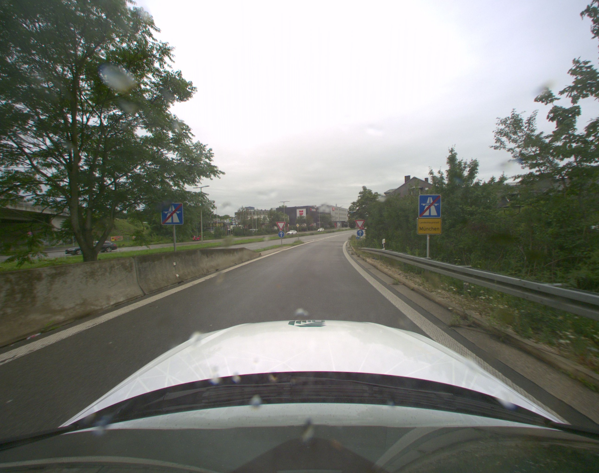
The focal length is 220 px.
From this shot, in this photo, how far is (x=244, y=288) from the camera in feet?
20.8

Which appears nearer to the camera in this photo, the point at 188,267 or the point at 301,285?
the point at 301,285

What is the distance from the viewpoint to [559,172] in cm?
626

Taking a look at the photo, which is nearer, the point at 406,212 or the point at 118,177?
the point at 118,177

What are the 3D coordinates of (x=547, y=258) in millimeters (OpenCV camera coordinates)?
(6240, 593, 5746)

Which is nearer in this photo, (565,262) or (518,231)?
(565,262)

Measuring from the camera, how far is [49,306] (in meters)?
3.79

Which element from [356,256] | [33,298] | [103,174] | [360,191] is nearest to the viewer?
[33,298]

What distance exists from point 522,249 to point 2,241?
1765 cm

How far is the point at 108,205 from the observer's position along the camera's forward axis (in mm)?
8816

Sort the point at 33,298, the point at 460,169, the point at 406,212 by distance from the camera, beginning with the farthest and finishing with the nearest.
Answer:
the point at 406,212
the point at 460,169
the point at 33,298

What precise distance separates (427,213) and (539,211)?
2.84m

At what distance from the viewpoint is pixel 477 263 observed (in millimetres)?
7632

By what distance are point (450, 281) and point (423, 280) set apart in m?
0.88

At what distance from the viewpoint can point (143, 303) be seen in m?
5.05

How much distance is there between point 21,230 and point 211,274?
274 inches

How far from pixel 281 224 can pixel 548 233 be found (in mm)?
22405

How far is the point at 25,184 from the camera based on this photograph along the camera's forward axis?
28.0 feet

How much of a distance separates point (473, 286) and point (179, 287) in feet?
25.6

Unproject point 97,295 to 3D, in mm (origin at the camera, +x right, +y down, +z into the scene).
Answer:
(-4214, 1218, 4582)

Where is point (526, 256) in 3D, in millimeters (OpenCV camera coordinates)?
(6342, 590, 6368)

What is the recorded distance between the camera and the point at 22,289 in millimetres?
3474

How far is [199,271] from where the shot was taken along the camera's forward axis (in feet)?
27.3
